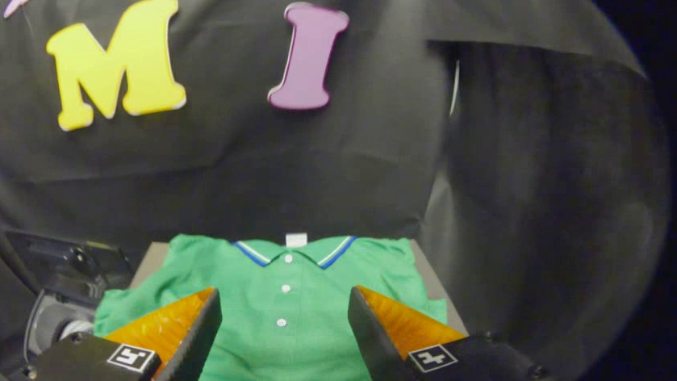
Find the depth of point (347, 161). (in centimetres) Round it. Tell me briefly. Along the camera's viewing axis, point (347, 161) is 63 centimeters out.
I need the actual distance from the green polo shirt at pixel (282, 364) to the pale tabletop at pixel (429, 276), not the on-screen one. (in centimetres) Round it. Answer in a sentence. As the crow flies, the green polo shirt at pixel (282, 364) to the pale tabletop at pixel (429, 276) is 19 centimeters.
please estimate depth for the green polo shirt at pixel (282, 364)
(in centimetres) Round it. Answer in a sentence. The camera is separated from the green polo shirt at pixel (282, 364) by 15 centimeters.
Is point (274, 344) nearer to the point the photo was taken from than the black cloth wall at pixel (267, 171)? Yes or no? Yes.
I'm wondering how far the black cloth wall at pixel (267, 171) is from point (473, 271). (in centimetres) Round it. Answer in a sentence. The black cloth wall at pixel (267, 171) lies at a distance from point (473, 271) of about 60 centimeters.
Would you say the pale tabletop at pixel (429, 276) sits under 60 centimeters away from the camera? Yes or no? Yes.
How much distance separates the camera from point (473, 271) (centimetres)? Round it. Tell me briefly. The distance between the lens and point (473, 271) is 56 centimeters.
